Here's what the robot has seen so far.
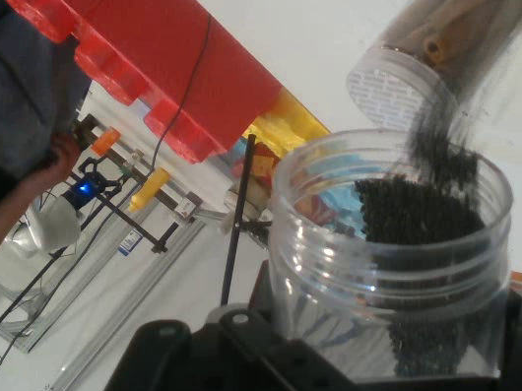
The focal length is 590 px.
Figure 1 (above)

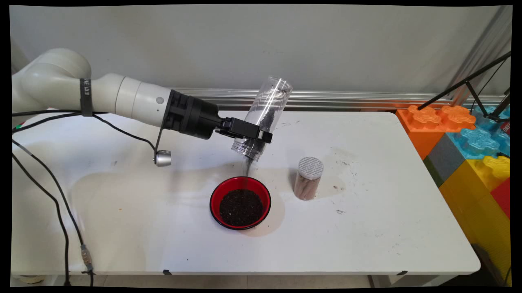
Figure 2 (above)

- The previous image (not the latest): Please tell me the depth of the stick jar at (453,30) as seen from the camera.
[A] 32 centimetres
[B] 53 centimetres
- [A] 32 centimetres
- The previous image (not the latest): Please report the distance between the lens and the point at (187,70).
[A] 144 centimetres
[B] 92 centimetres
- [B] 92 centimetres
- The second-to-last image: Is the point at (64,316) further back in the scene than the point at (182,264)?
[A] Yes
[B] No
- [A] Yes
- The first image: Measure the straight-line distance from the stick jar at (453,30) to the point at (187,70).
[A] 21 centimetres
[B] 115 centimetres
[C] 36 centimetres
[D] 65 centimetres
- [D] 65 centimetres
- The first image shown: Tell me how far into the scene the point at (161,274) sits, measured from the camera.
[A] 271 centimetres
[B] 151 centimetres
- [A] 271 centimetres
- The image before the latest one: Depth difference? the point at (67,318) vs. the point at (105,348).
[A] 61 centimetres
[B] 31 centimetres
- [A] 61 centimetres
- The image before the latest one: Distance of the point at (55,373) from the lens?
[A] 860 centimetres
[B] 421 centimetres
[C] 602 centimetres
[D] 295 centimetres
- [D] 295 centimetres
